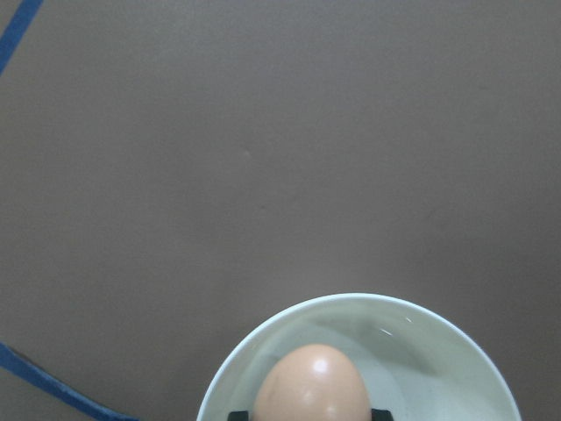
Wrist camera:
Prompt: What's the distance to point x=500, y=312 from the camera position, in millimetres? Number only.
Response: 196

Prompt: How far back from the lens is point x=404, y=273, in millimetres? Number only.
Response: 198

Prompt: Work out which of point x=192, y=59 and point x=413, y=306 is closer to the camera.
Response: point x=413, y=306

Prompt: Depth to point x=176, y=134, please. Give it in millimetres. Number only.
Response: 205

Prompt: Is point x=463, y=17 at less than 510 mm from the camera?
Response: Yes

